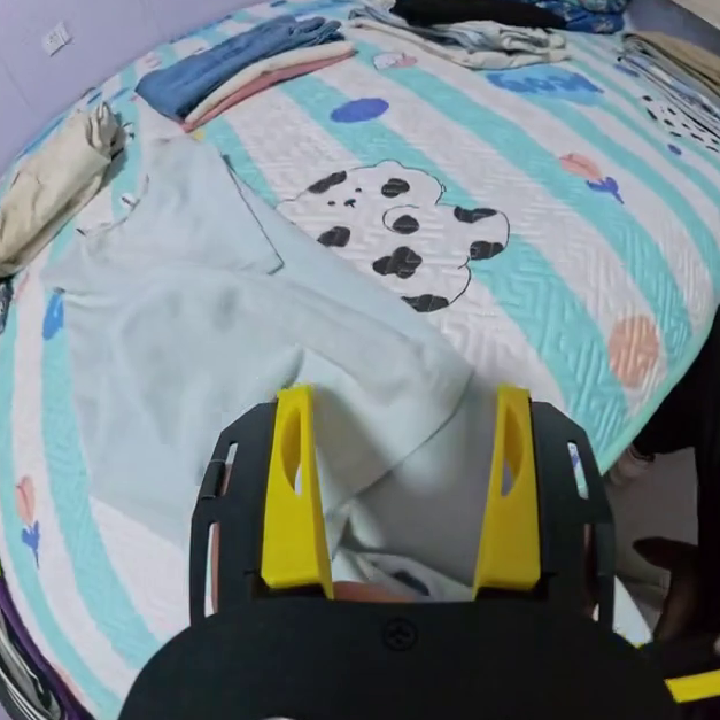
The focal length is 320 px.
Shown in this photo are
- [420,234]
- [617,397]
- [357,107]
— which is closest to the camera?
[617,397]

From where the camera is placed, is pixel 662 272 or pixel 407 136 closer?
pixel 662 272

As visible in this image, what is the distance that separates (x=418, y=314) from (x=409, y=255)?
62mm

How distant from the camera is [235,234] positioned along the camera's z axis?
32.4 centimetres

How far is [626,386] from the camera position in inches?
8.72

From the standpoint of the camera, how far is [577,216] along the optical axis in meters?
0.274

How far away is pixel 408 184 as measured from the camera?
0.313 meters

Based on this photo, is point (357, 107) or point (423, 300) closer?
point (423, 300)

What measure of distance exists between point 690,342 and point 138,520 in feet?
1.848

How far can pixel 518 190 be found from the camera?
0.295 meters

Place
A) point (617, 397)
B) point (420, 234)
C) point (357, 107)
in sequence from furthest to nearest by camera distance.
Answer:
1. point (357, 107)
2. point (420, 234)
3. point (617, 397)

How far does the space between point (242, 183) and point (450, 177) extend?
0.244 metres

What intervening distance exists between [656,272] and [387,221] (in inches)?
11.50

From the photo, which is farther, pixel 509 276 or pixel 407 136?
pixel 407 136

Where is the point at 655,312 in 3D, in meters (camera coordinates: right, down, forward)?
(0.288, -0.054, 0.231)

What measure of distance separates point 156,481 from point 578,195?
1.645ft

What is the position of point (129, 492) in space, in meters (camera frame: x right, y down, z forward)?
(-0.204, 0.107, 0.226)

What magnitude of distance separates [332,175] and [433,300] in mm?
198

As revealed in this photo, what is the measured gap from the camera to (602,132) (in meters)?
0.336

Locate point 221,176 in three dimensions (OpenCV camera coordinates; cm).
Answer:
(-18.6, -23.7, 36.8)

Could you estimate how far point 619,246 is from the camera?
255 mm

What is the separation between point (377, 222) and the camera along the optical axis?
0.982 ft

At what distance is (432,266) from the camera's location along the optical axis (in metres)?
0.272
